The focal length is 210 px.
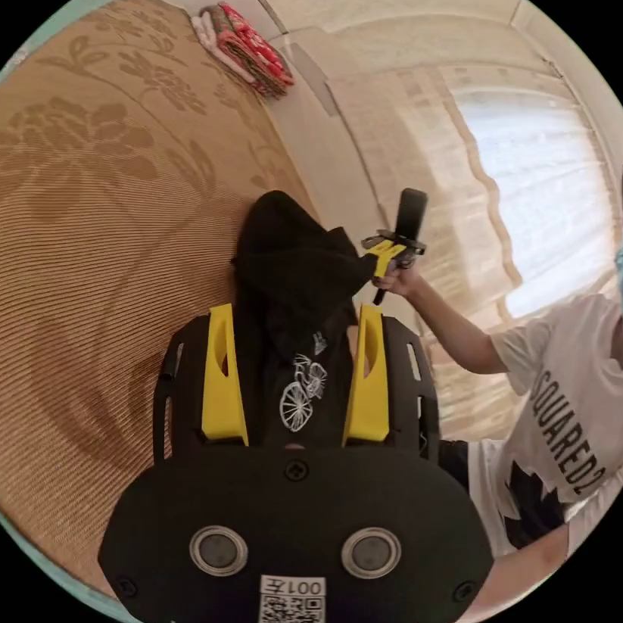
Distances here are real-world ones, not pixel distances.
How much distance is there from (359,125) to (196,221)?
918 millimetres

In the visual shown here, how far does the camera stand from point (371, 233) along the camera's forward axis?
2.716ft

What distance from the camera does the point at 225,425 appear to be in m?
0.061

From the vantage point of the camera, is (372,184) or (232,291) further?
(372,184)

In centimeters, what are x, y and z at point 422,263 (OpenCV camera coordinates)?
(48.0, -20.5, 83.1)

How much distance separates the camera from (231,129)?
1.039 feet

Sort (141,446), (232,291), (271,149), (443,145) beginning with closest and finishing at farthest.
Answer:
1. (141,446)
2. (232,291)
3. (271,149)
4. (443,145)

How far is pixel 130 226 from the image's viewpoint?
12.6cm

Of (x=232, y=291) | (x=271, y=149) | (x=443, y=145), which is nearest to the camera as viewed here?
(x=232, y=291)

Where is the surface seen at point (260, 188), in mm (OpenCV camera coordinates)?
(-97, -235, 357)

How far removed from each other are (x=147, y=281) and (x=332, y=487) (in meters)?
0.176

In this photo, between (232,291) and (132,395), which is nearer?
(132,395)

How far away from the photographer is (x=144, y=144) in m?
0.141

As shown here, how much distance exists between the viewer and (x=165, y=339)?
0.456 ft

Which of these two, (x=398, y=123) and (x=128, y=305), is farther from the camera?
(x=398, y=123)

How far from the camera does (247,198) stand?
1.012ft

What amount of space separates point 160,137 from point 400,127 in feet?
3.145

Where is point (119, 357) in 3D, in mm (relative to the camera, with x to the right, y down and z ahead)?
(-125, 31, 102)

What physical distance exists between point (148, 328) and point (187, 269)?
71 millimetres

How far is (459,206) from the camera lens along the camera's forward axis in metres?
0.731

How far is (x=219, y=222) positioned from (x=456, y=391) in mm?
1414

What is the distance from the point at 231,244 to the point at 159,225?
0.098 meters

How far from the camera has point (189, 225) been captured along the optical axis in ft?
0.617
